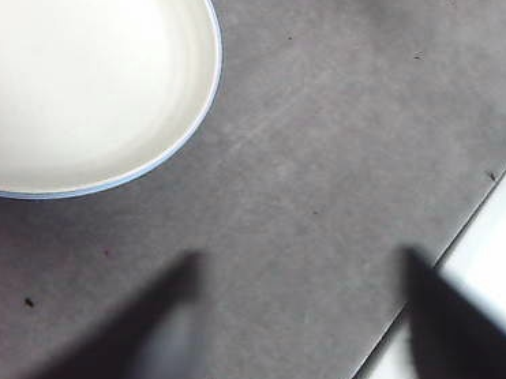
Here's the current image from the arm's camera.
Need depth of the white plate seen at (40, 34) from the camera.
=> 325 mm
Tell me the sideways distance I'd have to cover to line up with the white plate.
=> left: 139 mm
